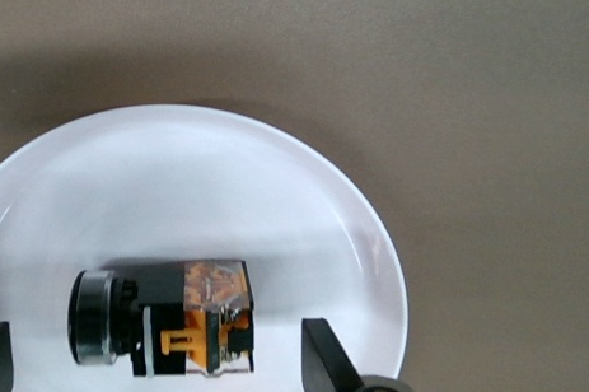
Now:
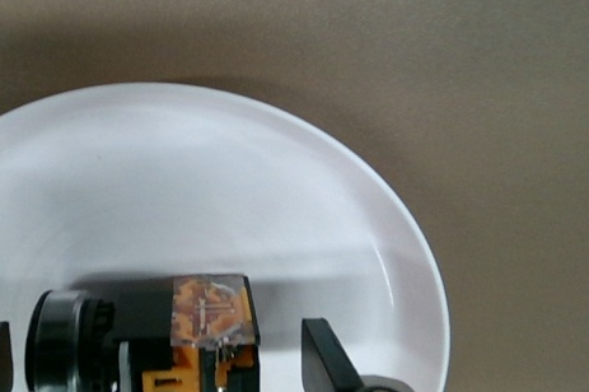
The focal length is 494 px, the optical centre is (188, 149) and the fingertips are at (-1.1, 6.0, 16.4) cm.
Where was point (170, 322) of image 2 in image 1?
[182, 293]
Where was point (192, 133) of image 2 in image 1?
[200, 144]
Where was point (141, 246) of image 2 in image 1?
[159, 235]
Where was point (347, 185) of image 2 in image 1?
[325, 186]
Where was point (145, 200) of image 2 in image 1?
[162, 197]
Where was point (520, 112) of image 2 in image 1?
[464, 128]
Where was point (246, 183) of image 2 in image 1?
[243, 184]
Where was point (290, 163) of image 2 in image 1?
[279, 168]
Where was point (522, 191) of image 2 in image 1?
[467, 192]
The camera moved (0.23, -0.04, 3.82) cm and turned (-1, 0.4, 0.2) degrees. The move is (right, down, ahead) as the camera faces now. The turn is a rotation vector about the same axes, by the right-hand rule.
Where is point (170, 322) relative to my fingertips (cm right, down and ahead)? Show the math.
Same point in image 1: (182, 293)
Lens distortion: small
With the camera's turn undone = (182, 293) rotated by (1, -0.4, -0.2) degrees = (179, 284)
Disparity in y = 284 - 322 = -38 px
Pixels from centre = 284 - 149 = 135 px
Depth = (focal length * move down - pixels from centre * move ahead) / disparity = (494 * (-0.04) - 135 * 3.82) / (-38) = (-19.76 - 515.7) / (-38) = -535.46 / (-38) = 14.1 cm
Right of the camera = (x - centre x) * depth / focal length = (170 - 188) * 14.1 / 494 = -0.5 cm
Down from the camera = (y - centre y) * depth / focal length = (322 - 149) * 14.1 / 494 = 4.9 cm
From the fingertips = (right, down, depth) - fingertips = (-0.5, 4.9, 14.1) - (-1.1, 6.0, 16.4) = (0.6, -1.1, -2.3) cm
Between the fingers? maybe
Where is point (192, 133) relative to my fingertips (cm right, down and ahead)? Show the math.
Same point in image 1: (200, 144)
Lens distortion: small
With the camera's turn undone = (200, 144) rotated by (1, -0.4, -0.2) degrees = (197, 135)
Disparity in x = 197 - 192 = 5 px, too small to triangulate
Depth ≈ 14.6 cm
Right of the camera = (x - centre x) * depth / focal length = (192 - 188) * 14.6 / 494 = 0.1 cm
Down from the camera = (y - centre y) * depth / focal length = (133 - 149) * 14.6 / 494 = -0.5 cm
From the fingertips = (right, down, depth) - fingertips = (0.1, -0.5, 14.6) - (-1.1, 6.0, 16.4) = (1.2, -6.5, -1.8) cm
Between the fingers? no
